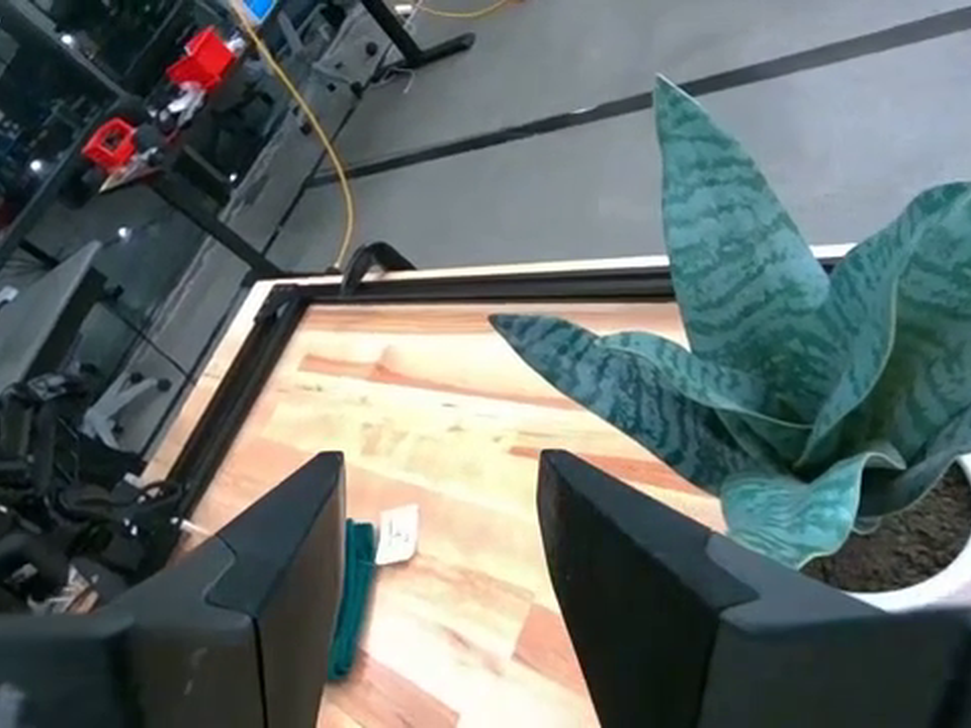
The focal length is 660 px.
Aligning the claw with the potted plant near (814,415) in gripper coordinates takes 0.141 metres right and 0.043 metres down.
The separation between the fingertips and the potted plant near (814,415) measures 0.187 metres.
